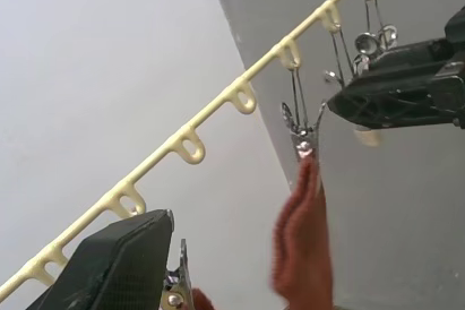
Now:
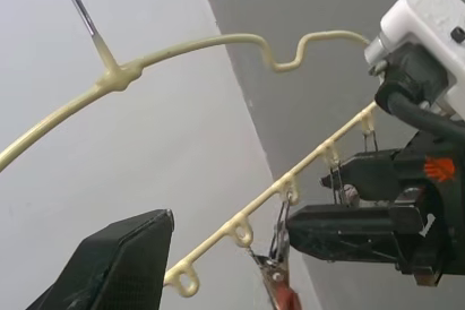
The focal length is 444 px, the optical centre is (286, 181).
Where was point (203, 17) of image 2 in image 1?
out of view
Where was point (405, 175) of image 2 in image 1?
moved
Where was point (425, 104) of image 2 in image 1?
moved
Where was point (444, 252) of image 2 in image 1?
moved
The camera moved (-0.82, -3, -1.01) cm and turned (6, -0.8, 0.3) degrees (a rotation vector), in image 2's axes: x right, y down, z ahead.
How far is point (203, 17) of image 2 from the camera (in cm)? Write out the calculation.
Match in image 1: out of view, so can't triangulate
Estimated depth: about 93.4 cm
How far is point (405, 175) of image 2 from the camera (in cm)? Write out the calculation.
Match in image 1: it moved, so can't triangulate
Estimated depth: about 18.5 cm
